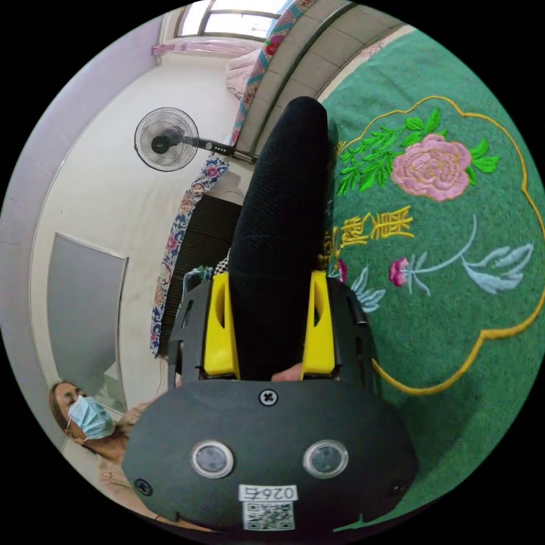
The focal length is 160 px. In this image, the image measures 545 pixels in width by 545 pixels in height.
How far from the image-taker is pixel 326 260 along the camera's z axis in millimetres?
208

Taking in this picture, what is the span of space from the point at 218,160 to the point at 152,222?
91.9 centimetres

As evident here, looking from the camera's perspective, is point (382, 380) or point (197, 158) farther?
point (197, 158)

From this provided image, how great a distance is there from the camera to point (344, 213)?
181 mm

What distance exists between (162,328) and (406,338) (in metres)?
1.782

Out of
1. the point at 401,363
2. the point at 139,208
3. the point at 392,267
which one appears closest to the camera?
the point at 401,363

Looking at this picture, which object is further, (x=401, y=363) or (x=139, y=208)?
(x=139, y=208)

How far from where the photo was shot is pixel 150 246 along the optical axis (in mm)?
1289

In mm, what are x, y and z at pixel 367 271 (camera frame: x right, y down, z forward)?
(89, -5, 136)

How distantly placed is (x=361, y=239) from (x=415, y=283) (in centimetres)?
7.5

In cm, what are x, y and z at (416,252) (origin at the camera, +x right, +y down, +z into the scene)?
(10.7, -1.8, 9.0)

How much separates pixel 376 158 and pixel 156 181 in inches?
76.41

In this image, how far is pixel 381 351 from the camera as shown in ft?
0.328

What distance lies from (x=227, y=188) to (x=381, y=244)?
1697 millimetres

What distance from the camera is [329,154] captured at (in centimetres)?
24.1

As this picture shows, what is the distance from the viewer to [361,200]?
15.3 centimetres

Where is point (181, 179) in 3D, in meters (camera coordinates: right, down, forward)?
(-0.965, -1.018, 1.316)

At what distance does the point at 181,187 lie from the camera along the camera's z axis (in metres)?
1.333

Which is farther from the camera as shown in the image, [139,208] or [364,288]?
[139,208]

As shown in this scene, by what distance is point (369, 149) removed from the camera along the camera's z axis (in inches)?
5.66

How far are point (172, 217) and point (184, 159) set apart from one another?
0.572 meters

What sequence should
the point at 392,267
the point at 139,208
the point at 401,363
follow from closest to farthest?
the point at 401,363
the point at 392,267
the point at 139,208

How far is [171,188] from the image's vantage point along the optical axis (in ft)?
4.263
